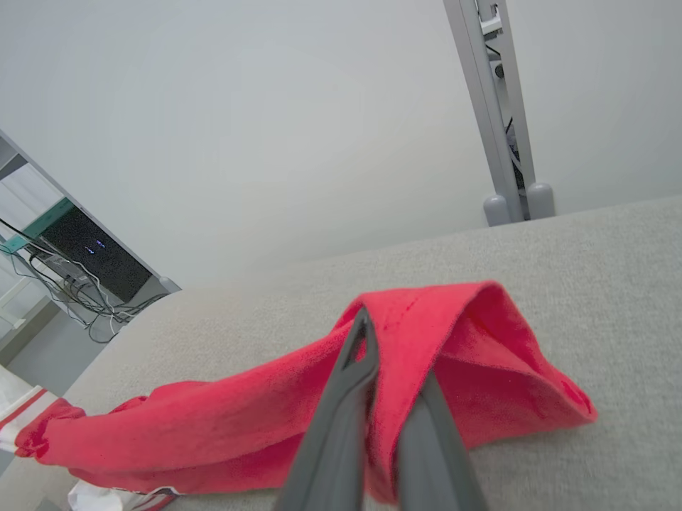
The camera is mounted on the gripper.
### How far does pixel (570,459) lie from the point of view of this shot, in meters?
~0.163 meters.

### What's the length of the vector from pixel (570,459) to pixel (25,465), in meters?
~0.561 meters.

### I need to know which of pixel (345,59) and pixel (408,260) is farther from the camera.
Pixel (345,59).

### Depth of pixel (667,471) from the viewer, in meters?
~0.141 meters.

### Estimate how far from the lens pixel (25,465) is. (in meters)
~0.422 meters.

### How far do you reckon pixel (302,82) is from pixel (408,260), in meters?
~0.356 meters.

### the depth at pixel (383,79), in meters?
~0.513 meters.

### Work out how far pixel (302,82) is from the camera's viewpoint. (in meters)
~0.556 meters.

